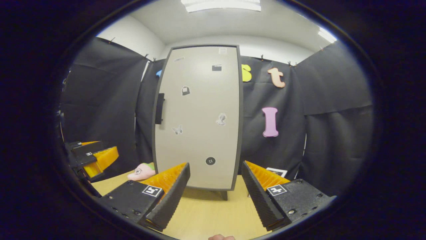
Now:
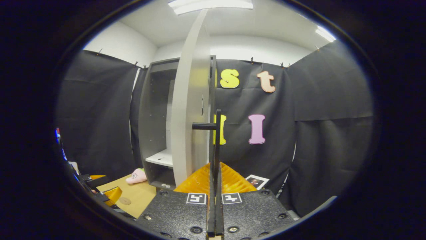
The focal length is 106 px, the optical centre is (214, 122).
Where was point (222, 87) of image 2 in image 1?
hidden
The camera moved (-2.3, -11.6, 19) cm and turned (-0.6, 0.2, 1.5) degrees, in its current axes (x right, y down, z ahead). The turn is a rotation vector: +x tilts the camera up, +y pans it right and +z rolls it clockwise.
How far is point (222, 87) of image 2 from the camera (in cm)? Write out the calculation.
In image 1: hidden, so can't triangulate
Depth ≈ 94.8 cm
